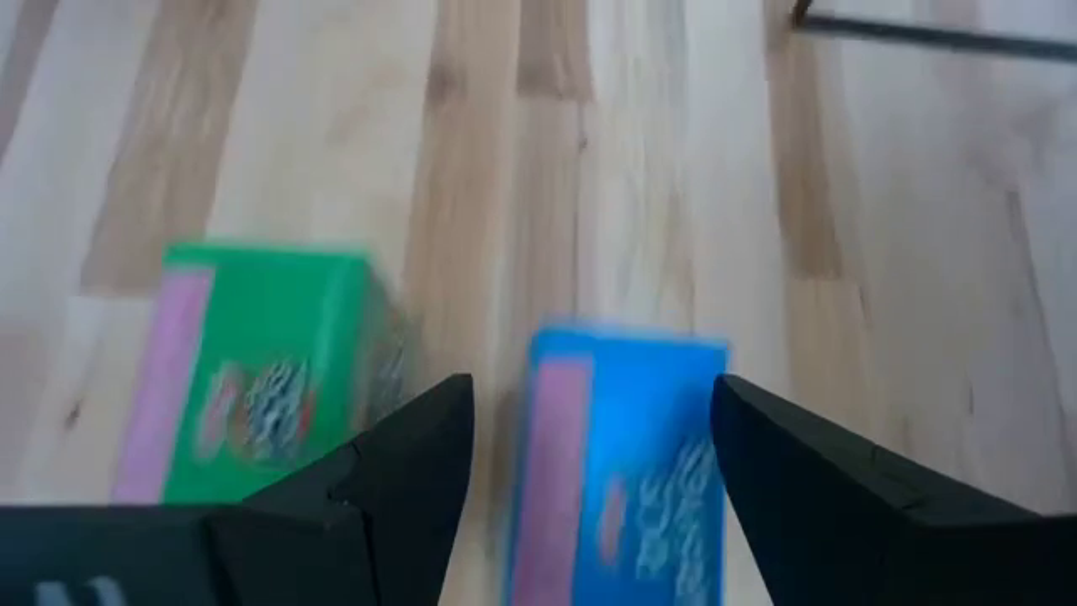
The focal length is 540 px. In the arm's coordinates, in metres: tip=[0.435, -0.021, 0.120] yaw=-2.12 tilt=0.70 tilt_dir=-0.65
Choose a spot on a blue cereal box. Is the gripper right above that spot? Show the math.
Blue cereal box: pixel (618, 487)
Where the gripper would land: (594, 399)
Error right in the image ≈ 0.005 m
Error up in the image ≈ -0.017 m
Image right, in the arm's axes = (cos(yaw), sin(yaw)) = (cos(-2.12), sin(-2.12)) = (-0.522, -0.853)
Image up, in the arm's axes = (-sin(yaw), cos(yaw)) = (0.853, -0.522)
Move = error right × image right + error up × image up = 0.005 × (-0.522, -0.853) + (-0.017) × (0.853, -0.522) = (-0.017, 0.005) m
Goal = tip + move = (0.435, -0.021) + (-0.017, 0.005) = (0.418, -0.016) m
Length of the move = √((-0.017)² + 0.005²) = 0.018 m
Lined up (within 0.02 m)? 0.018 < 0.02, so yes
